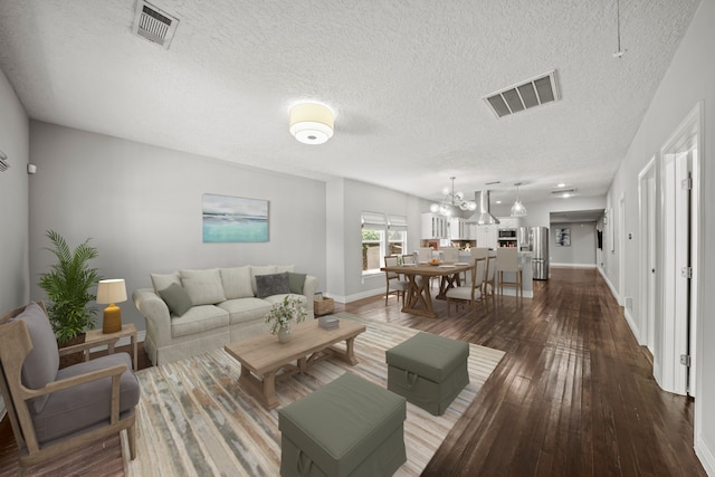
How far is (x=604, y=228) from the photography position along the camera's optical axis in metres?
8.11

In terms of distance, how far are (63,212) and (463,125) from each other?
4.82 meters

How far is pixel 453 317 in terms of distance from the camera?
4.55 m

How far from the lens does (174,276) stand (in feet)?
11.9

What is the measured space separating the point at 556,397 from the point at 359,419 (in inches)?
75.0

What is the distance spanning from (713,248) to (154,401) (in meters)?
3.98

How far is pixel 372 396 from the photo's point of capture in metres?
1.62

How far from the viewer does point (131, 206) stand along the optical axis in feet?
11.8

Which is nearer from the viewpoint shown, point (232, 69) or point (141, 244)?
point (232, 69)

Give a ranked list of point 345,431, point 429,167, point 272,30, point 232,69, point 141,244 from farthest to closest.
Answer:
1. point 429,167
2. point 141,244
3. point 232,69
4. point 272,30
5. point 345,431

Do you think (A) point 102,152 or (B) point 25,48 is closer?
(B) point 25,48

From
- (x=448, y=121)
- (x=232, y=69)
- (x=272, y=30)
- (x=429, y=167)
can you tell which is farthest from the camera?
(x=429, y=167)

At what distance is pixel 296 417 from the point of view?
1446mm

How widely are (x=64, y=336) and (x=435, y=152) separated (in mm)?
4797

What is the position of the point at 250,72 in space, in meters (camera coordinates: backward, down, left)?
(-2.15, -1.34, 0.86)

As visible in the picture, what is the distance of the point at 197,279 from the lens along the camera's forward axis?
12.2 ft

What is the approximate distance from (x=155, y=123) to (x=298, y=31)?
7.68 feet

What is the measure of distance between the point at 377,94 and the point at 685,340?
3.38 metres

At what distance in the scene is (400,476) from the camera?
1524 mm

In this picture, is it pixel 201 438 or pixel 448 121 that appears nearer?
pixel 201 438

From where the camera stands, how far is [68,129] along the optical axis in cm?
318

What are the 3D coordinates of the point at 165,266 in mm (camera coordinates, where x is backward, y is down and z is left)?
(-3893, 406, 2782)

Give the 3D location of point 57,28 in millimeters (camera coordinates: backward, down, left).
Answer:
(-1691, -1325, 1893)
